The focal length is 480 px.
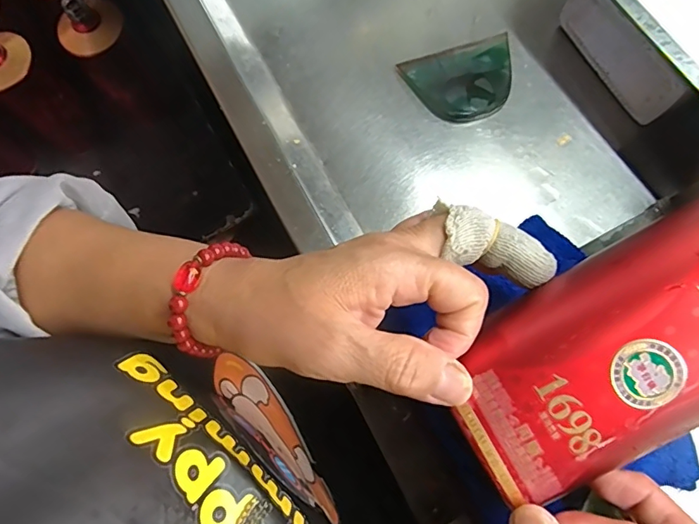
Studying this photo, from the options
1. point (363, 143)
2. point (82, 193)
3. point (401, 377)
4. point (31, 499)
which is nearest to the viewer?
point (31, 499)

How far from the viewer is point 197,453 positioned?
19.1 centimetres

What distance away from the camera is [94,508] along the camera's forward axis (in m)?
0.150

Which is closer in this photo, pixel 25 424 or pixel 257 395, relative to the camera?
pixel 25 424

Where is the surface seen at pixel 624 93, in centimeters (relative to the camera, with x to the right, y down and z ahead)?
(19.8, -12.2, 34.7)

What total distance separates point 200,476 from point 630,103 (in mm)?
363

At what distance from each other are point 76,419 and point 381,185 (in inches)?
9.22

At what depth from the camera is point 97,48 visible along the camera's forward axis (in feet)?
1.916

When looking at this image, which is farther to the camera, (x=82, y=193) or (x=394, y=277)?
(x=82, y=193)

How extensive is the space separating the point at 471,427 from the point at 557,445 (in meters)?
0.033

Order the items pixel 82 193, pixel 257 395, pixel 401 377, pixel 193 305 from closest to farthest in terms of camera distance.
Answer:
1. pixel 401 377
2. pixel 193 305
3. pixel 82 193
4. pixel 257 395

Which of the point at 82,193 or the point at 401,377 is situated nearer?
the point at 401,377

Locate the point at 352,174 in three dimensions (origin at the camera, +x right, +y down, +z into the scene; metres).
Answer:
(0.002, -0.062, 0.342)

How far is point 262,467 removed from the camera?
0.731 ft

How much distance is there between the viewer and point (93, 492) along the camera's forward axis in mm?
154

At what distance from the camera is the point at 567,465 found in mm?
189

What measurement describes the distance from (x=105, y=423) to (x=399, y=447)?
164 millimetres

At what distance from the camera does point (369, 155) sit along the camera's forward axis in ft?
1.137

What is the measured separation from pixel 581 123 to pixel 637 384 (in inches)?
9.31

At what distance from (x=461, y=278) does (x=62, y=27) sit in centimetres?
62.6

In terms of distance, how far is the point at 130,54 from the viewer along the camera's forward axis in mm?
647

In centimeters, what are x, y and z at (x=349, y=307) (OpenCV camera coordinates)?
(0.0, 1.8, 19.0)

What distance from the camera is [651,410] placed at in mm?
185
